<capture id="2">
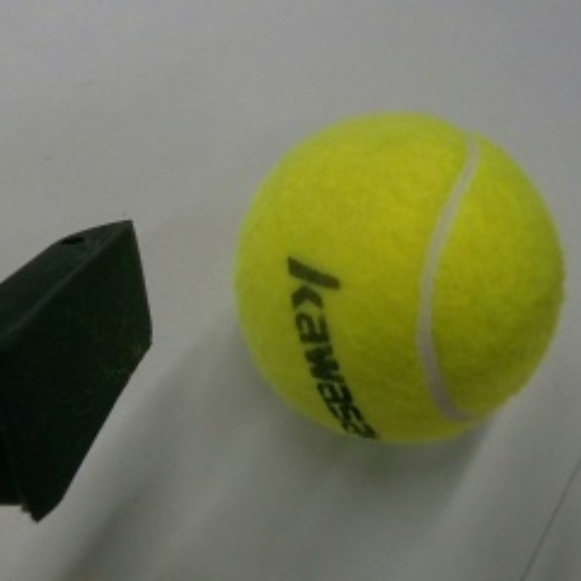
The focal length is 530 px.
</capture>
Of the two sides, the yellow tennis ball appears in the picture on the right.
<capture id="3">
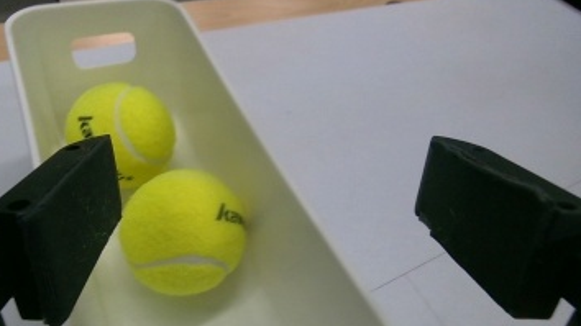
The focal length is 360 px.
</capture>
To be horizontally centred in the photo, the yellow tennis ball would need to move right.
